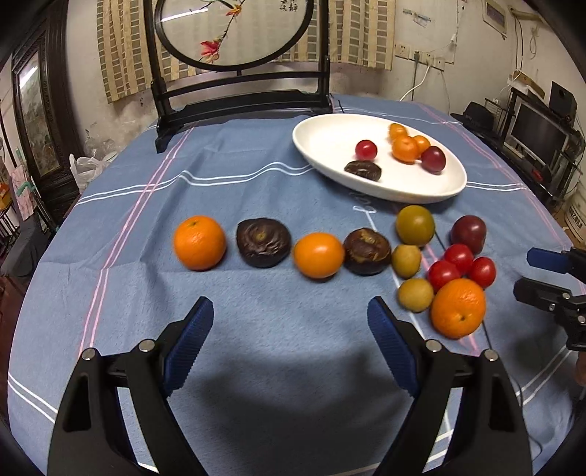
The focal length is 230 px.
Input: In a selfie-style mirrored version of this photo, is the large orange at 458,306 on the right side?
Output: No.
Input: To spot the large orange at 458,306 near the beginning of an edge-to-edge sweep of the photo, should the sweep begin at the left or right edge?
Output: Right.
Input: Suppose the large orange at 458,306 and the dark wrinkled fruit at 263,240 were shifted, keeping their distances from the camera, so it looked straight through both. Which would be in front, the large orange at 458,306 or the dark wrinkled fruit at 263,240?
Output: The large orange.
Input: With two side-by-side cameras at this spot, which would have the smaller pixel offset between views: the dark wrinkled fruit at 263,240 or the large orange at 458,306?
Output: The dark wrinkled fruit.
